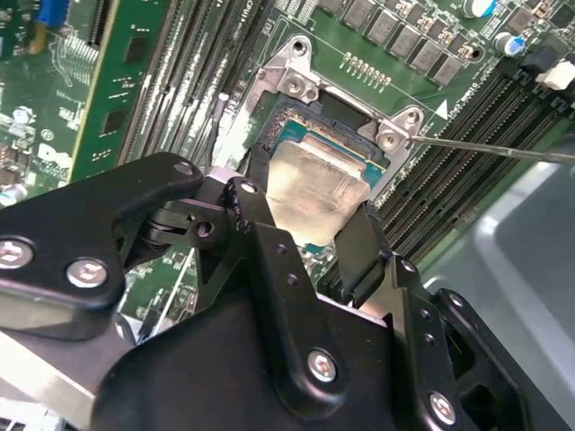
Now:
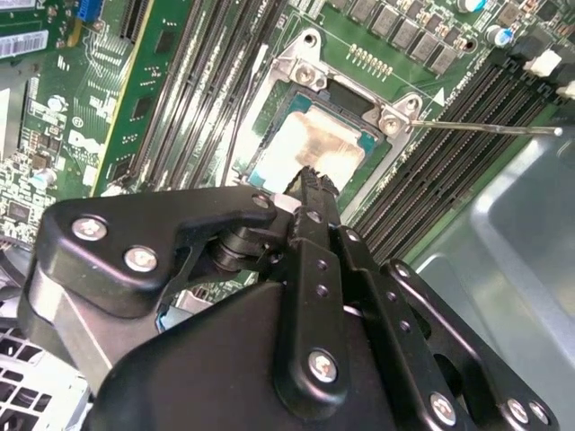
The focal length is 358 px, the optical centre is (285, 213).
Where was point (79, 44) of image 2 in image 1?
[45, 51]
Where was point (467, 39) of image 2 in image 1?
[473, 48]
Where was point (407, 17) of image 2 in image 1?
[407, 23]
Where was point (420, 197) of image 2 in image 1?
[421, 216]
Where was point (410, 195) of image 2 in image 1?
[409, 214]
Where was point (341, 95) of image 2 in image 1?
[334, 107]
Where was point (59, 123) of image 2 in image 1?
[27, 136]
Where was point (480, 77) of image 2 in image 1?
[487, 89]
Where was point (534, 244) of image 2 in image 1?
[545, 274]
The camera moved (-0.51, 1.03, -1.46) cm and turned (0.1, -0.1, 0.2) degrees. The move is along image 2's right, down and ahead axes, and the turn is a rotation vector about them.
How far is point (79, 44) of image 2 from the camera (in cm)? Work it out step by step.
Same point in image 1: (45, 51)
Lens distortion: small
With the camera's turn undone = (45, 51) rotated by (-0.1, 0.1, -0.2) degrees = (46, 53)
Parallax in x = 46 − 79 = -33 px
Pixels from centre = 46 − 285 = -239 px
Depth = (focal length × move right − pixels from centre × move ahead) ÷ parallax = (358 × (-0.51) − (-239) × (-1.46)) ÷ (-33) = (-182.58 − 348.94) ÷ (-33) = -531.52 ÷ (-33) = 16.1 cm
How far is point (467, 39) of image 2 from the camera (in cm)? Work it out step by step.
Same point in image 1: (473, 48)
Lens distortion: small
With the camera's turn undone = (473, 48) rotated by (-0.1, 0.1, -0.2) degrees = (473, 48)
Parallax in y = 48 − 39 = 9 px, too small to triangulate
Estimated depth ≈ 15.1 cm
